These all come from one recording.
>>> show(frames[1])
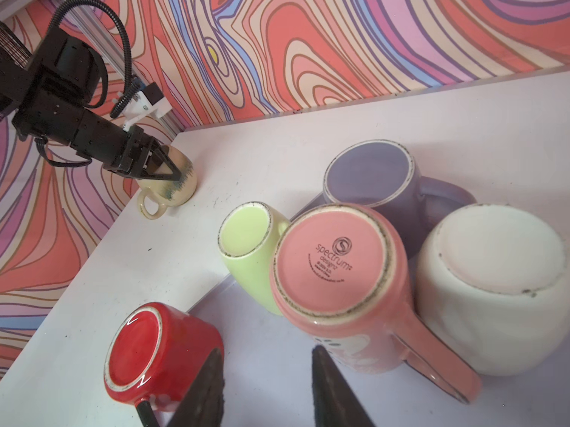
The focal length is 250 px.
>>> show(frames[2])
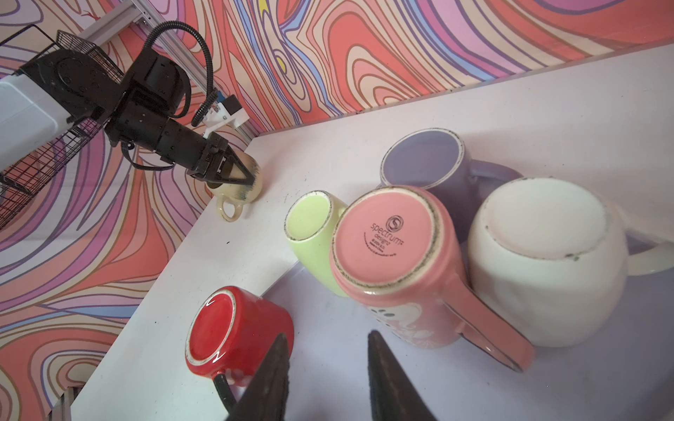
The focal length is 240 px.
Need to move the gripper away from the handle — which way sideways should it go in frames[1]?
right
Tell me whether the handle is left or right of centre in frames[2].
right
